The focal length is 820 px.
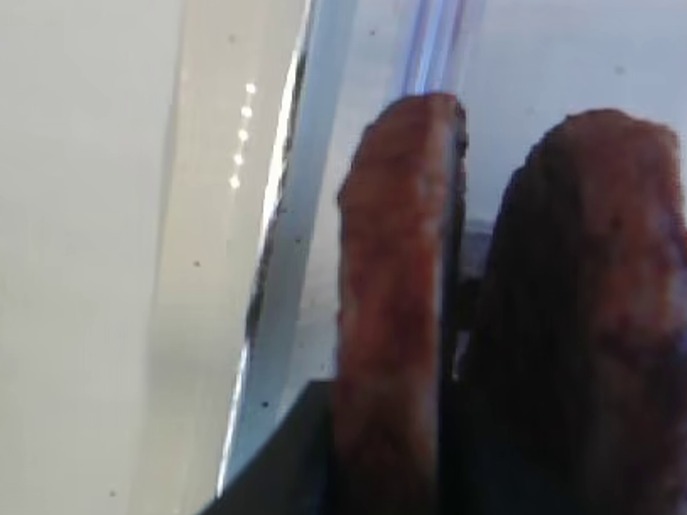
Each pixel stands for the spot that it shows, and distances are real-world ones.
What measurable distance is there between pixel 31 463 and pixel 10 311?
0.117ft

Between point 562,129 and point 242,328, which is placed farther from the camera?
point 242,328

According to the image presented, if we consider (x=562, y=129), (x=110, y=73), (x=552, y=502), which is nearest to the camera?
(x=552, y=502)

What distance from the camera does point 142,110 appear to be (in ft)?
0.58

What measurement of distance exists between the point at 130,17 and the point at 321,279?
0.07 m

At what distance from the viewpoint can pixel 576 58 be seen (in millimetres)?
178

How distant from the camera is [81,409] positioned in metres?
0.19

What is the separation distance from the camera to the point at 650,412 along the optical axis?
92 millimetres

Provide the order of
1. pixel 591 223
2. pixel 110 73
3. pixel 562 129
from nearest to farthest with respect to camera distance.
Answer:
pixel 591 223 → pixel 562 129 → pixel 110 73

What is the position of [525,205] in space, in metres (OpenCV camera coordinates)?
(0.032, -0.009, 0.145)

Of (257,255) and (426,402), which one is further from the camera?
(257,255)

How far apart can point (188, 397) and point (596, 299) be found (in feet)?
0.38

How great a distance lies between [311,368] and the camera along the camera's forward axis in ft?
0.62

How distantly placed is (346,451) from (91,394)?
0.11 metres

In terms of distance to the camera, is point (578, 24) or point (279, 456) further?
point (578, 24)

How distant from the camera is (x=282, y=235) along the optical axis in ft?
0.60

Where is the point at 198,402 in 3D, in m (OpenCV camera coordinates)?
(-0.033, 0.033, 0.190)

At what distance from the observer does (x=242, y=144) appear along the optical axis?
0.587ft

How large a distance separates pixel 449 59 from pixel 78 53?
0.254 feet

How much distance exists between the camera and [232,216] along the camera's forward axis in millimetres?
182

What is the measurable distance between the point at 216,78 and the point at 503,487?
0.386 feet

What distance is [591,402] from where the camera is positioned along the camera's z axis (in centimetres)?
9.8

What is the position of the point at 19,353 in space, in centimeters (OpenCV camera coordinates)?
(-7.1, 2.1, 18.7)
